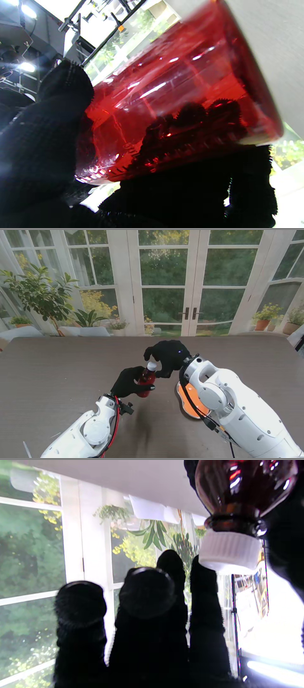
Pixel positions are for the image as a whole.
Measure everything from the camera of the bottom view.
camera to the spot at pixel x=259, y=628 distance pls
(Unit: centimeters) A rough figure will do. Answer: 267
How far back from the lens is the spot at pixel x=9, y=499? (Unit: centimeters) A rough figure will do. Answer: 36
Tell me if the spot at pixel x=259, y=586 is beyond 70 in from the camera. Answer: Yes
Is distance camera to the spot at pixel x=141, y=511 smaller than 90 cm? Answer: Yes
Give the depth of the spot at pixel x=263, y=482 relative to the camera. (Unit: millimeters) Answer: 92
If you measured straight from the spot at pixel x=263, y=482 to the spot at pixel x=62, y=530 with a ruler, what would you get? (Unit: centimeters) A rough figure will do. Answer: 45
